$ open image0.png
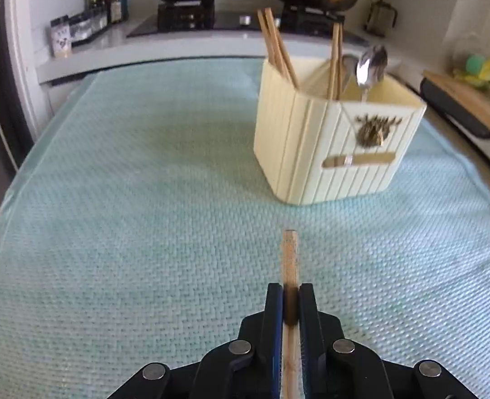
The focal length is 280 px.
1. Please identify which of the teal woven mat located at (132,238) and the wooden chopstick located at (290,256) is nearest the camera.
wooden chopstick
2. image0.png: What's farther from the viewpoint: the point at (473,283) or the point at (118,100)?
point at (118,100)
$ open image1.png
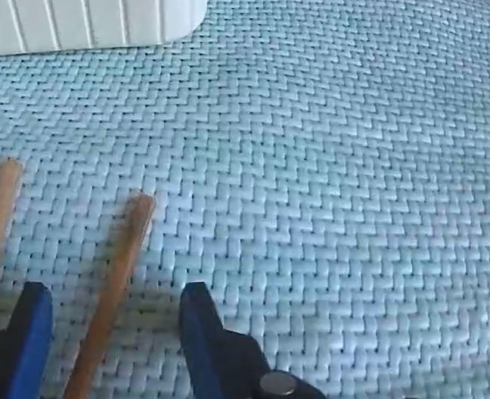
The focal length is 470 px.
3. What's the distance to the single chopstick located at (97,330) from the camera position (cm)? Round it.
12
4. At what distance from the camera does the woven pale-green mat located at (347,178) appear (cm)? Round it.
16
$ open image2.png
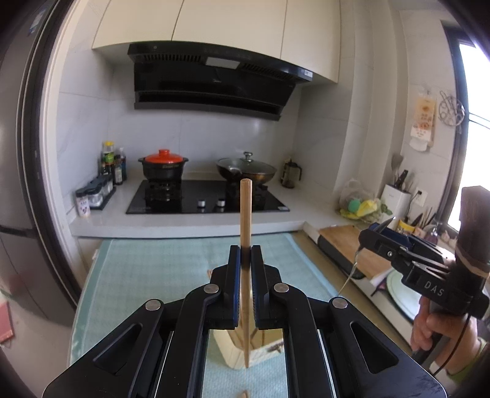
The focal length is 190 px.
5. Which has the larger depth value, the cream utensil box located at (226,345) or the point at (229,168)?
point at (229,168)
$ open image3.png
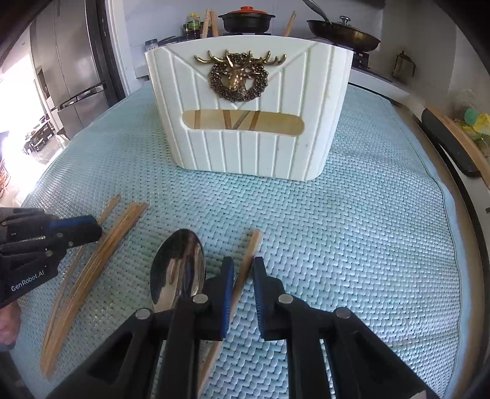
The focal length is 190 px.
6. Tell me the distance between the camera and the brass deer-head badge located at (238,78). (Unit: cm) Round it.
10
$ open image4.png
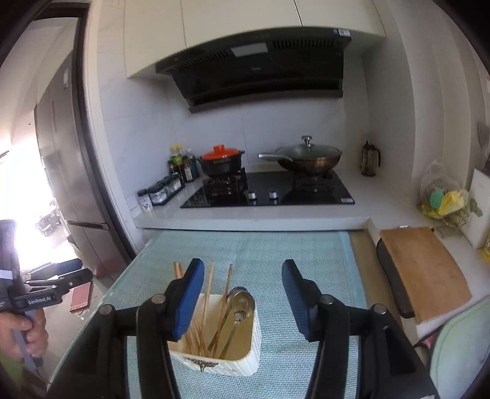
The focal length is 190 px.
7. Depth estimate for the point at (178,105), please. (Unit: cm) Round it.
105
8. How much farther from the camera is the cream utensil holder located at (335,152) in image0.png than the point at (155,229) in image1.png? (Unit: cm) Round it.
11
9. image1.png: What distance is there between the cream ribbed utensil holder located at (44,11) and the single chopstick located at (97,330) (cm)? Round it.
12
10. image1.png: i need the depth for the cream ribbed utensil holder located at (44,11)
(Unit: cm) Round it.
16
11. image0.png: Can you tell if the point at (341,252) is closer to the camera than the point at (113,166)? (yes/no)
yes
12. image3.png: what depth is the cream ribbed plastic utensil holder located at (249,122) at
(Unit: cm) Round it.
13
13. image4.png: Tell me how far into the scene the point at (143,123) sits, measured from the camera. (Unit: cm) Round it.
85
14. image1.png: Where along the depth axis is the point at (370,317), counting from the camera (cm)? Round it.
14
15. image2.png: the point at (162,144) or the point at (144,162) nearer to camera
point at (144,162)
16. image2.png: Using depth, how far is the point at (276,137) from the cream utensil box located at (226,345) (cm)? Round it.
122
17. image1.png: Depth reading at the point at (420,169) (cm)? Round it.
17
